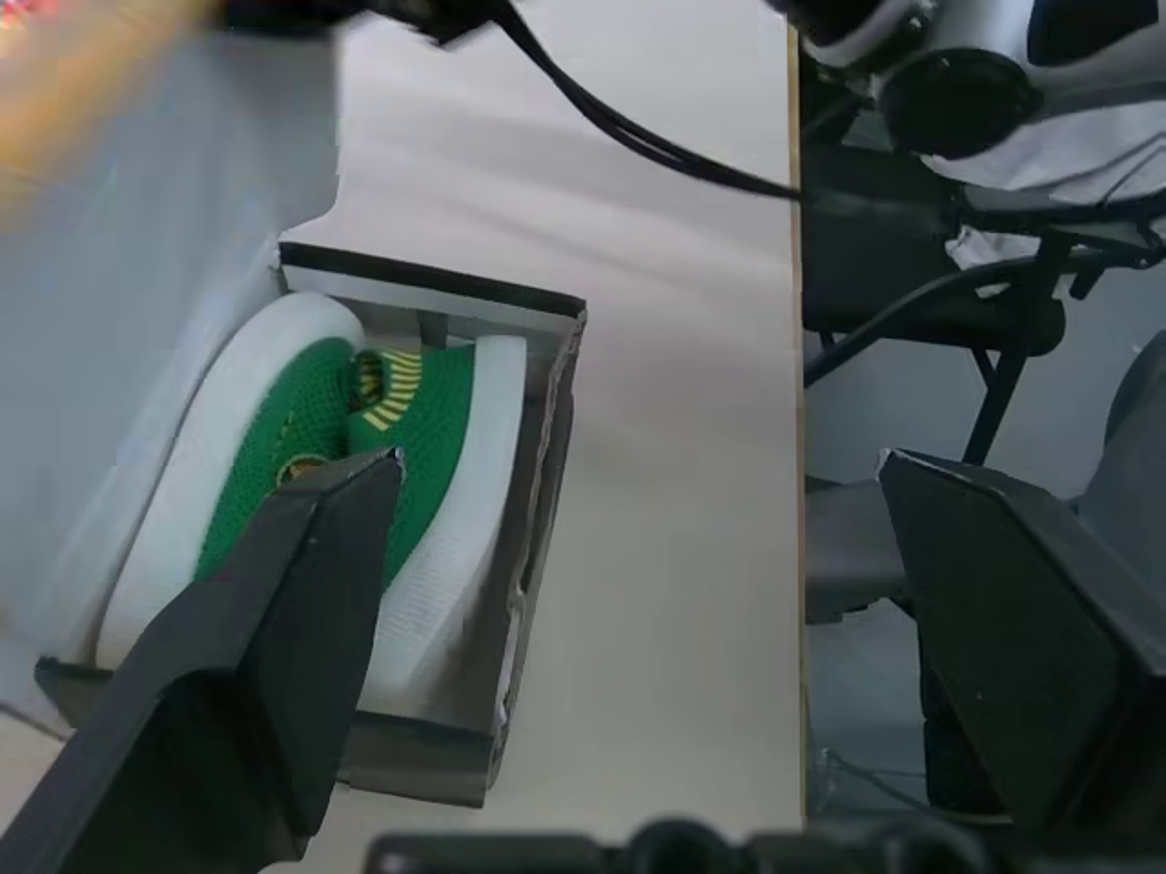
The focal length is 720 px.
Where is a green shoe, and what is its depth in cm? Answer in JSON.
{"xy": [268, 408], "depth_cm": 24.1}
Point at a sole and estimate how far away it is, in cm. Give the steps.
Pixel: (301, 319)
Edges: (111, 596), (327, 299)
Size in the image = √((327 − 111)² + (596 − 299)²) = 367 px
True size ≈ 13.0 cm
Distance = focal length × true size ÷ size in the image = 720 × 13.0 ÷ 367 = 25.5 cm
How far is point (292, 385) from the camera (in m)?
0.251
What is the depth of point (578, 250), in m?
0.395
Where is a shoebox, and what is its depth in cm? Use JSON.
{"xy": [456, 765], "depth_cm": 20.7}
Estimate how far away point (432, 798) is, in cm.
23.3
